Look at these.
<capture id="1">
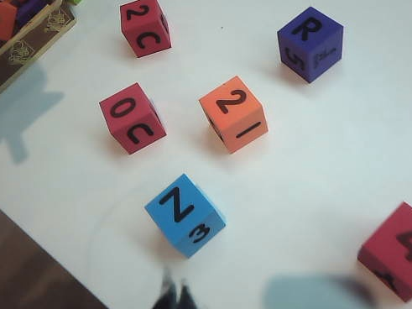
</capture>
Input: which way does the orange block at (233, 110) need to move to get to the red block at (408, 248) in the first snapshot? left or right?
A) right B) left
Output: A
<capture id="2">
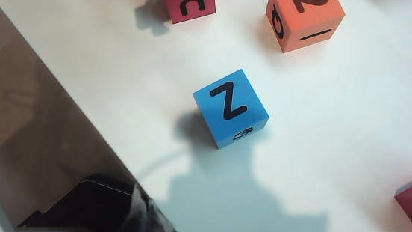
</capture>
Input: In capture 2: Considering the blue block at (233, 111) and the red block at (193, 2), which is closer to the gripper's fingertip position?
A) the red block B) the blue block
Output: B
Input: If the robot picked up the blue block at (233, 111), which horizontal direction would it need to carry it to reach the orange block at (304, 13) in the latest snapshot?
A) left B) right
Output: B
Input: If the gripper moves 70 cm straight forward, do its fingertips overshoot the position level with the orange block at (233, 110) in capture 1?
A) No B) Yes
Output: B
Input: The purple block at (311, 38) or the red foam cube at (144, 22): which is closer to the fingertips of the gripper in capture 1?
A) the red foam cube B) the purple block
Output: B
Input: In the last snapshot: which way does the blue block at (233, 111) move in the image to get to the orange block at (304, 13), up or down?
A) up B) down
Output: A
